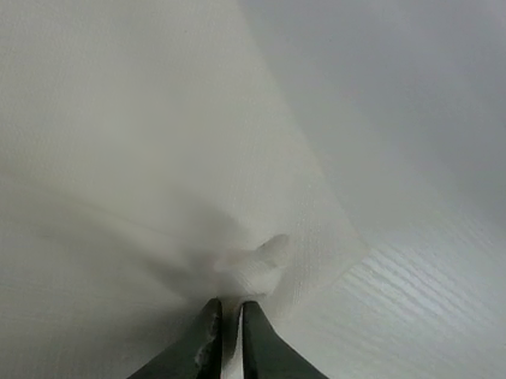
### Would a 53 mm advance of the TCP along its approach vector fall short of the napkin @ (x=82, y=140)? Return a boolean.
false

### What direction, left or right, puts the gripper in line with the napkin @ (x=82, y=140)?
Left, judging by the image.

